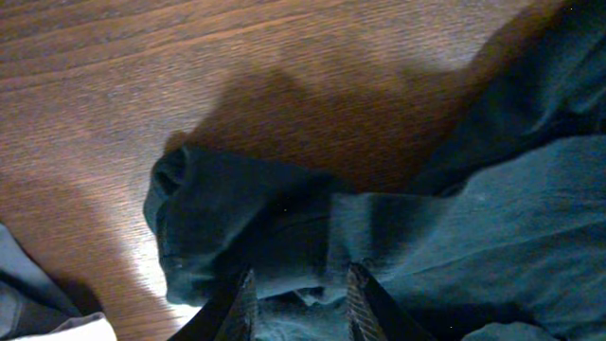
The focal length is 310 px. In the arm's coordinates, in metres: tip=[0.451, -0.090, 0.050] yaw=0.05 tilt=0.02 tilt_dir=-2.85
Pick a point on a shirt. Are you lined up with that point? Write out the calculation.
Shirt: at (283, 227)
Going straight down, the gripper lands at: (304, 209)
Gap right in the image ≈ -0.008 m
Gap up in the image ≈ -0.008 m
Image right, in the arm's axes = (cos(yaw), sin(yaw)) = (cos(0.05), sin(0.05)) = (0.999, 0.050)
Image up, in the arm's axes = (-sin(yaw), cos(yaw)) = (-0.050, 0.999)
Move = gap right × image right + gap up × image up = -0.008 × (0.999, 0.050) + (-0.008) × (-0.050, 0.999) = (-0.008, -0.008) m
Goal = tip + move = (0.451, -0.090) + (-0.008, -0.008) = (0.443, -0.098) m
Length of the move = √((-0.008)² + (-0.008)²) = 0.011 m
Lined up (within 0.02 m)? 0.011 < 0.02, so yes
